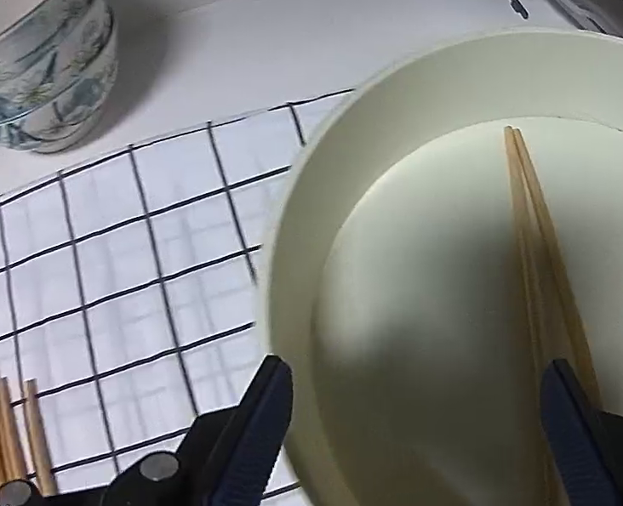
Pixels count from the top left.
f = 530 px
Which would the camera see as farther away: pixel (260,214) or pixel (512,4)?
pixel (512,4)
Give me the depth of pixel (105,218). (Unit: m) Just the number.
0.277
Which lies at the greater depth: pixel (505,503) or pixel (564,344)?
pixel (564,344)
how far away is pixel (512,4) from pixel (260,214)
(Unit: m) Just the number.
0.272
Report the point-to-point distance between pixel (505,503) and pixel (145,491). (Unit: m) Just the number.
0.157
